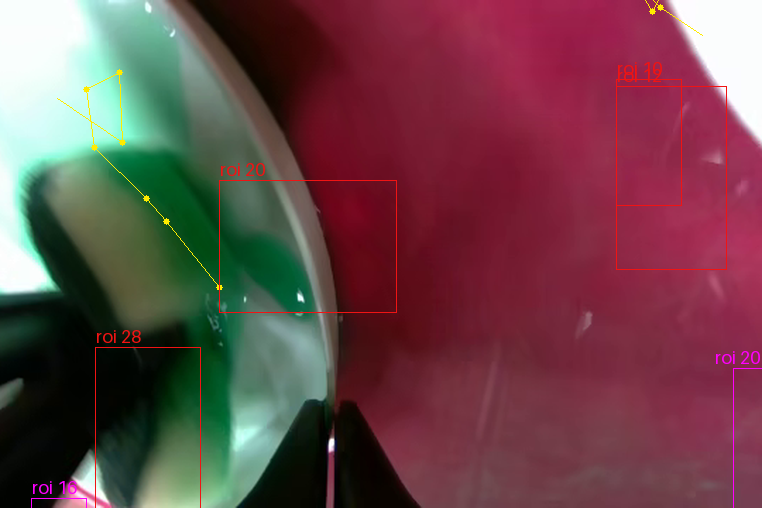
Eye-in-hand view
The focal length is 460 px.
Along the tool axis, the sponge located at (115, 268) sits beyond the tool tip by 17 millimeters.
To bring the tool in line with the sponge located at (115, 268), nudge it left.
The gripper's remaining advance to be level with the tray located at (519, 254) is 6 millimeters.
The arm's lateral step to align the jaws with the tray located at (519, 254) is 35 millimeters to the right.
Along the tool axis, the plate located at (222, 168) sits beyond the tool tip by 29 millimeters.
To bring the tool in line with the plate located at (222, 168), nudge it left.
